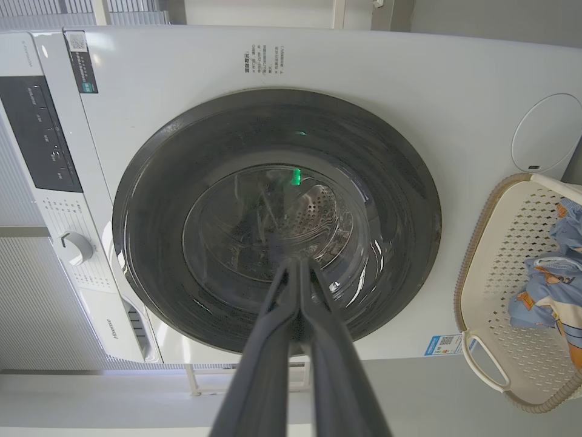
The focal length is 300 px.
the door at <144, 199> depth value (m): 0.37
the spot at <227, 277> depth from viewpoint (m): 0.52
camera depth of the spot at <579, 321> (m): 0.36
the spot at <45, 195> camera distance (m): 0.40
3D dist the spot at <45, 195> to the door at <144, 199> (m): 0.16
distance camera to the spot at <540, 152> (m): 0.40
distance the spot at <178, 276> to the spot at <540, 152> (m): 0.55
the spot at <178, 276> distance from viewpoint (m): 0.47
